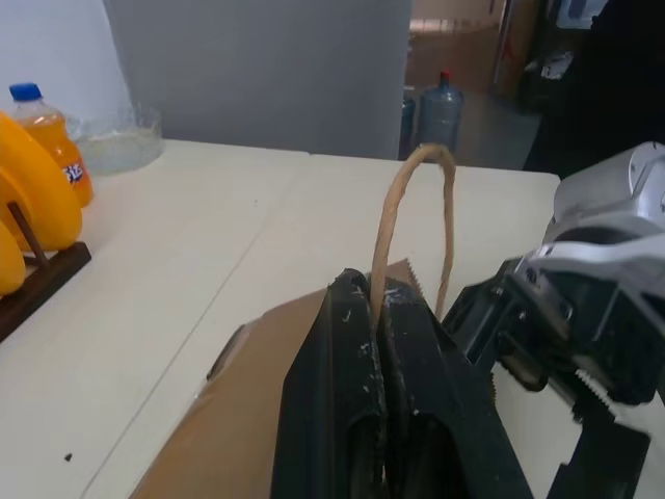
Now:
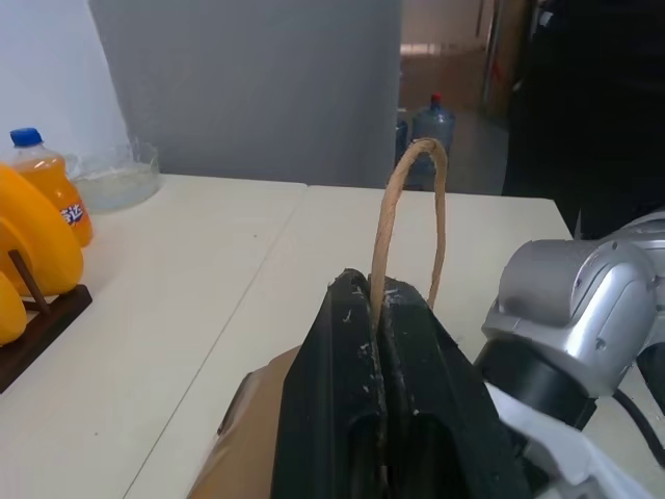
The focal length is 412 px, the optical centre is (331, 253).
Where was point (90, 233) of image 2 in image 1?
[91, 194]
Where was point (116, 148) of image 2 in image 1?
[118, 111]
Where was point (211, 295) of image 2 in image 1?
[209, 257]
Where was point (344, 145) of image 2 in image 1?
[348, 116]
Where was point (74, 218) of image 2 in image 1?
[74, 178]
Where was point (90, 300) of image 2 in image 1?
[90, 258]
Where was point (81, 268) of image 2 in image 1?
[80, 227]
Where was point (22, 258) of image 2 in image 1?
[21, 211]
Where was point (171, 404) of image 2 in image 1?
[167, 358]
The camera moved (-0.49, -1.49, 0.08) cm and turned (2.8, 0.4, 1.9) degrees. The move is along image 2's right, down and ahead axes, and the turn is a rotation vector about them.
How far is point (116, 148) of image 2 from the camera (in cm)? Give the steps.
Same point in image 1: (118, 111)
Lens distortion: small
Without the rotation = (118, 111) rotated by (-2.8, -0.4, -1.9) degrees = (113, 140)
Shift in y = 140 - 148 = -8 px, too small to triangulate
Depth ≈ 72.4 cm
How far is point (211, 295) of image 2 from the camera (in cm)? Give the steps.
Same point in image 1: (209, 257)
Lens distortion: small
Without the rotation = (209, 257) rotated by (-2.8, -0.4, -1.9) degrees = (206, 281)
Shift in y = 281 - 295 = -14 px
Pixels from centre = 281 - 253 = 28 px
Depth = (focal length × move down - pixels from centre × move ahead) / shift = (412 × (-1.49) - 28 × 0.08) / (-14) = (-613.88 - 2.24) / (-14) = -616.12 / (-14) = 44.0 cm
